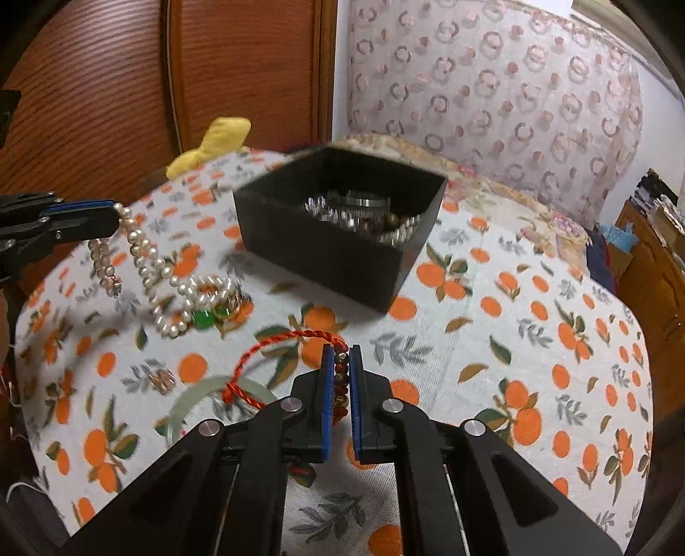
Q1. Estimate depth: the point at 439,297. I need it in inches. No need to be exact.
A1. 7 in

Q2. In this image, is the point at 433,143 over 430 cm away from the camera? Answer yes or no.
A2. no

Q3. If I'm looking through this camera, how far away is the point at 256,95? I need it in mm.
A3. 770 mm

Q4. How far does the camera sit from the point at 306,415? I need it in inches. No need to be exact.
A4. 3 in

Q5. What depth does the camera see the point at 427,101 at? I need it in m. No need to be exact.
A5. 1.50 m

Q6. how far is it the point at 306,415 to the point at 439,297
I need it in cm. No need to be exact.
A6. 14 cm

